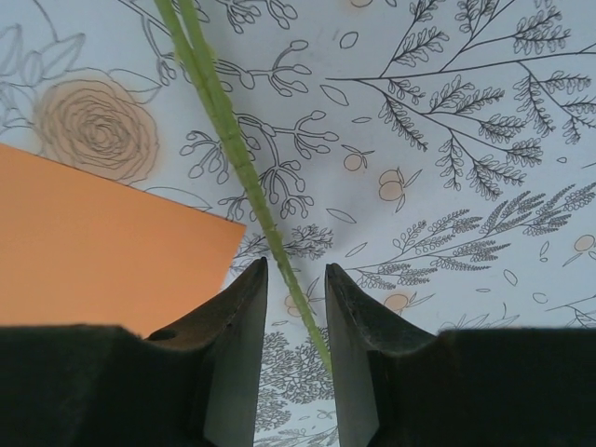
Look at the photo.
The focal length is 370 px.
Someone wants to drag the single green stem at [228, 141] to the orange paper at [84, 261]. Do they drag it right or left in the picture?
left
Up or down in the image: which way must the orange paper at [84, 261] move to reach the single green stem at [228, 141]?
up
